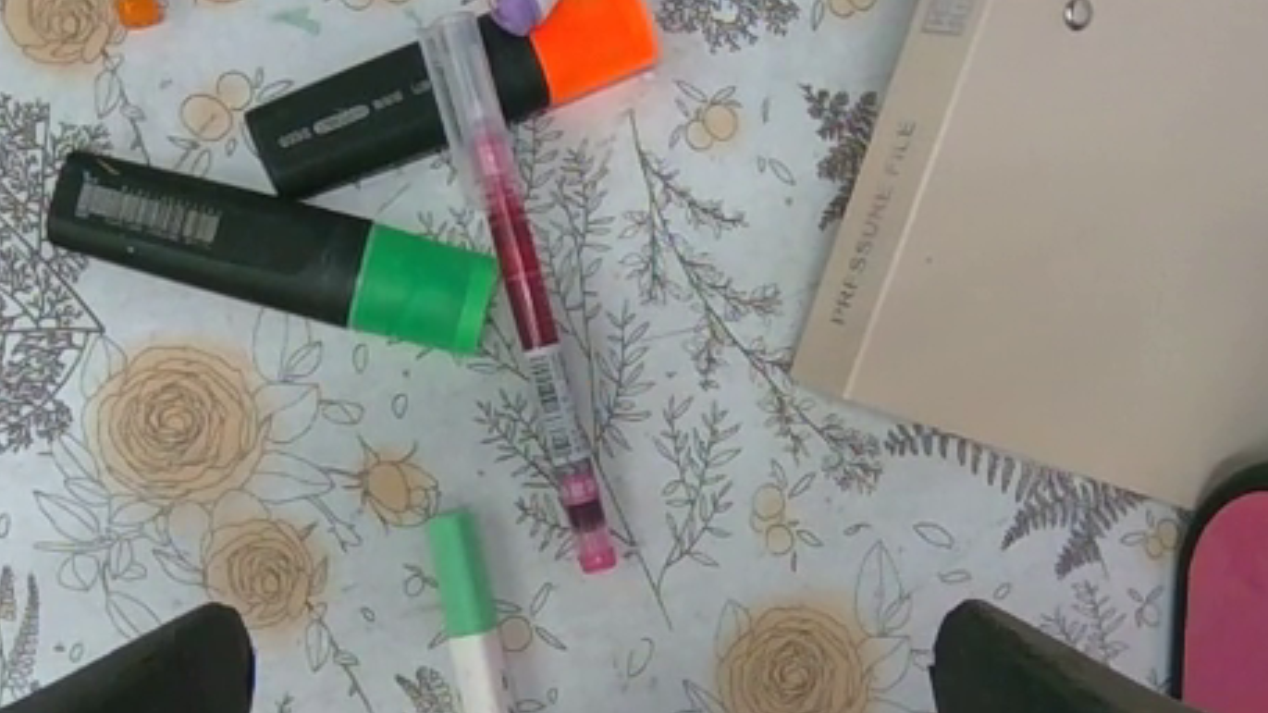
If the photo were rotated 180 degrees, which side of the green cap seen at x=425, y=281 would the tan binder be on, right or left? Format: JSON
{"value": "left"}
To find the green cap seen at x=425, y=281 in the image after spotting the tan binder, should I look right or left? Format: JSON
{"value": "left"}
